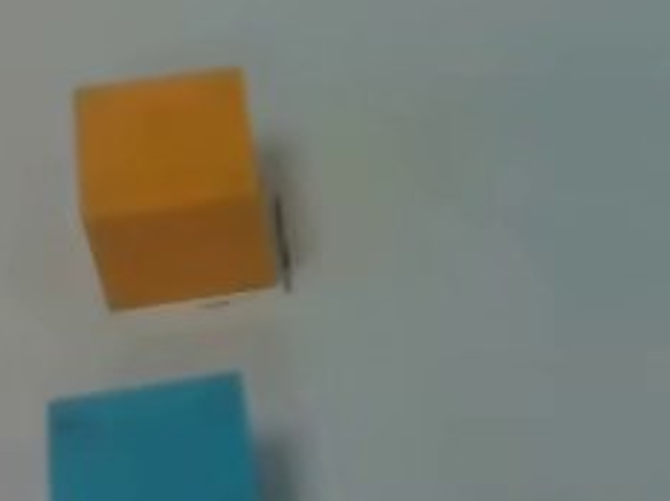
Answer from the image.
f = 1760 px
the orange block real width (millimeters) = 41
the orange block depth value (millimeters) = 411
